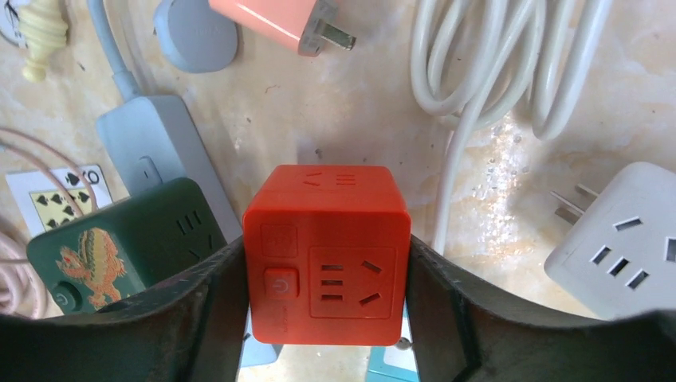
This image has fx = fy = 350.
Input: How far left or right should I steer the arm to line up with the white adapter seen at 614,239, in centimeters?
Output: right by 10.5 cm
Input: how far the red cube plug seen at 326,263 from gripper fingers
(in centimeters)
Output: 2.9 cm
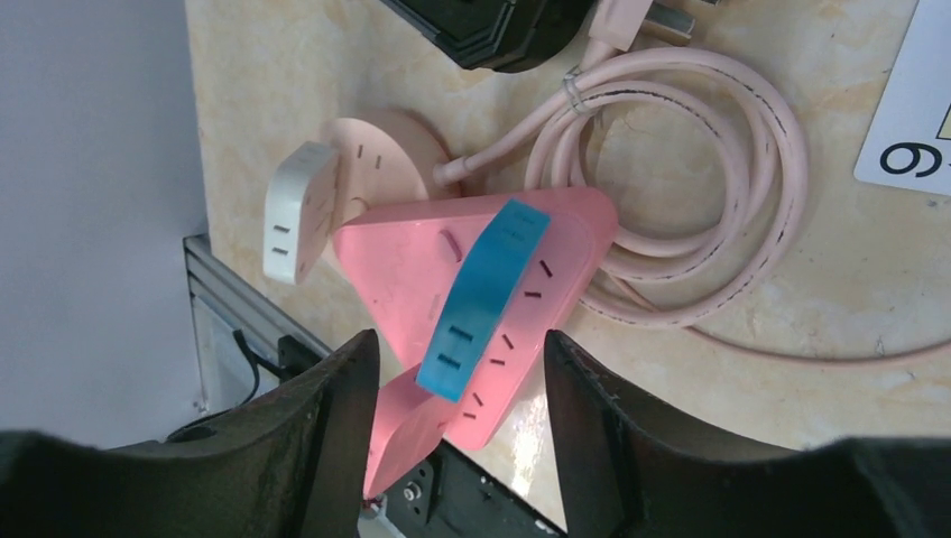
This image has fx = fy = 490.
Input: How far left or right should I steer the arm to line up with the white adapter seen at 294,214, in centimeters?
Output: left by 7.7 cm
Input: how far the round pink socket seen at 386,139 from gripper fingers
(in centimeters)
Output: 13.0 cm
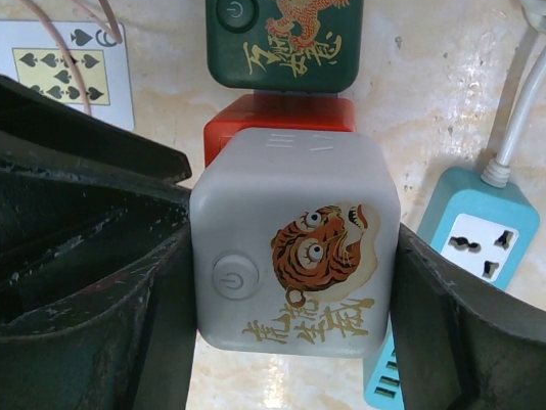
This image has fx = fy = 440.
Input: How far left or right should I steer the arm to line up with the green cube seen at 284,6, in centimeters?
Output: left by 0.4 cm
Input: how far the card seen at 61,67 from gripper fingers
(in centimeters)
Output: 20.0 cm
